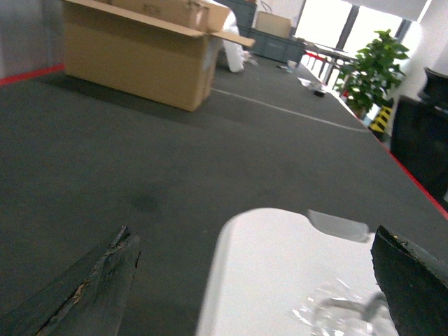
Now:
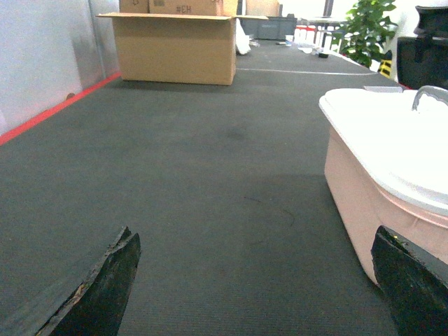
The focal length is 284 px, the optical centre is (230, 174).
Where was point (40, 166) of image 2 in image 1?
out of view
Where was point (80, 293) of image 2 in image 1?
on the gripper
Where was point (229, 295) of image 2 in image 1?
out of view
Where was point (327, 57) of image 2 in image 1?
[323, 96]
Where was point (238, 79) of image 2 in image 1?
[207, 105]
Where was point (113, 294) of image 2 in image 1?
on the gripper
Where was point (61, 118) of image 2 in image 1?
out of view
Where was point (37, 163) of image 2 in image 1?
out of view
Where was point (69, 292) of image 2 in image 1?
on the gripper
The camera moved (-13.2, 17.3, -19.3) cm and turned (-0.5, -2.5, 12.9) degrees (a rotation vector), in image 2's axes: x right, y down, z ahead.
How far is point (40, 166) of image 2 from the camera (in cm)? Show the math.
Same point in image 1: out of view, so can't triangulate
Estimated depth ≈ 55.8 cm
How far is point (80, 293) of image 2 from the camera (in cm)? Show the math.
Same point in image 1: it moves with the camera, so can't triangulate
Estimated depth ≈ 6.8 cm
